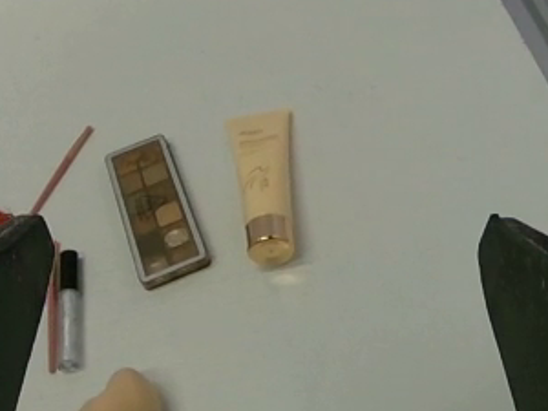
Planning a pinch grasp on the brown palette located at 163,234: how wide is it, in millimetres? 51 mm
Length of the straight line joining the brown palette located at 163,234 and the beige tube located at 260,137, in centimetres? 11 cm
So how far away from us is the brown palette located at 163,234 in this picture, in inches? 21 in
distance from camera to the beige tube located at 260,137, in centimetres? 56 cm
